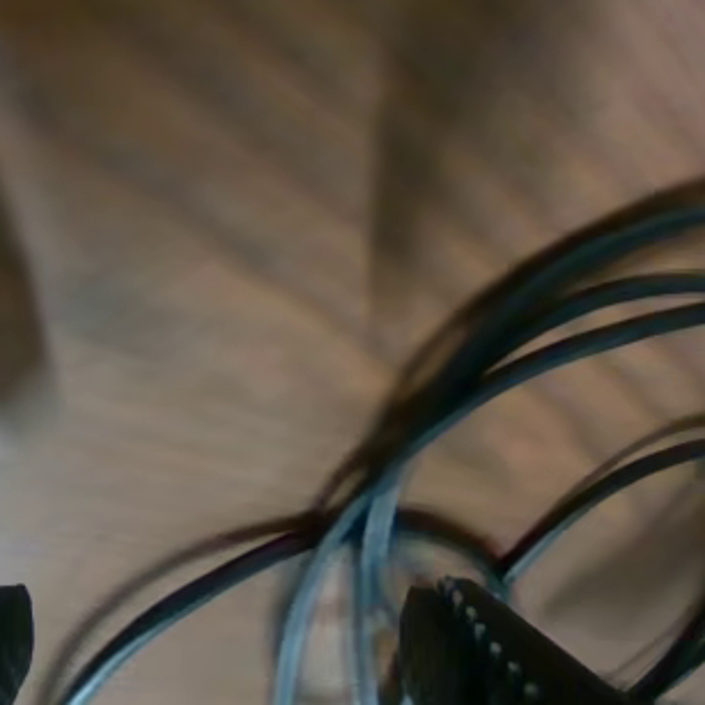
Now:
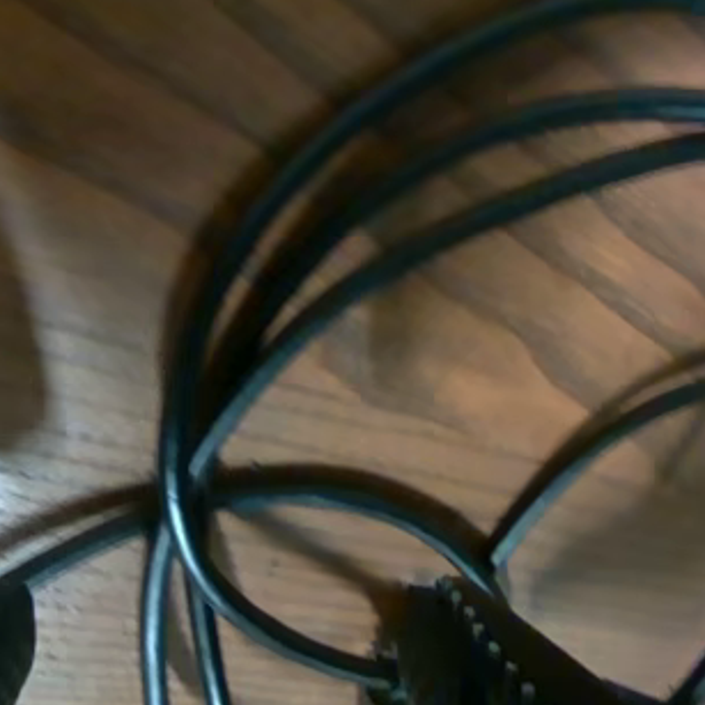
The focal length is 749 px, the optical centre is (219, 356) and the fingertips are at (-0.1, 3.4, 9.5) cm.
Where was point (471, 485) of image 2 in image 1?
[503, 520]
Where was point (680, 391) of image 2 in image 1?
[663, 453]
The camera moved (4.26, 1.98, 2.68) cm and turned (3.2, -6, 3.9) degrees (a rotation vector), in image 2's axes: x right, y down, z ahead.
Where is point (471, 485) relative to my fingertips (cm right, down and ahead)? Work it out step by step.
Same point in image 1: (503, 520)
Lens distortion: small
With the camera's turn undone = (503, 520) rotated by (-3.2, 6, -3.9) degrees = (614, 550)
Disparity in x = 614 - 471 = 143 px
Pixels from centre = 614 - 219 = 395 px
Depth = (focal length * move right - pixels from centre * move ahead) / disparity = (749 * 4.26 - 395 * 2.68) / 143 = (3190.74 - 1058.6) / 143 = 2132.14 / 143 = 14.9 cm
Right of the camera = (x - centre x) * depth / focal length = (471 - 219) * 14.9 / 749 = 5.0 cm
Down from the camera = (y - centre y) * depth / focal length = (485 - 356) * 14.9 / 749 = 2.6 cm
Offset = (right, down, depth) - fingertips = (5.0, 2.6, 14.9) - (-0.1, 3.4, 9.5) = (5.1, -0.8, 5.4) cm
If I closed now, would that point be between the fingertips? no
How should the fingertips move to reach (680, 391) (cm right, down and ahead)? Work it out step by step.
Same point in image 1: (663, 453)
Lens distortion: small
With the camera's turn undone = (663, 453) rotated by (-3.2, 6, -3.9) degrees = (788, 469)
Disparity in x = 788 - 680 = 108 px
Pixels from centre = 788 - 219 = 569 px
Depth = (focal length * move right - pixels from centre * move ahead) / disparity = (749 * 4.26 - 569 * 2.68) / 108 = (3190.74 - 1524.92) / 108 = 1665.82 / 108 = 15.4 cm
Right of the camera ~ 9.6 cm
Down from the camera ~ 0.7 cm
Offset = (right, down, depth) - fingertips = (9.6, 0.7, 15.4) - (-0.1, 3.4, 9.5) = (9.7, -2.7, 5.9) cm
If I closed now, would that point be between the fingertips? no
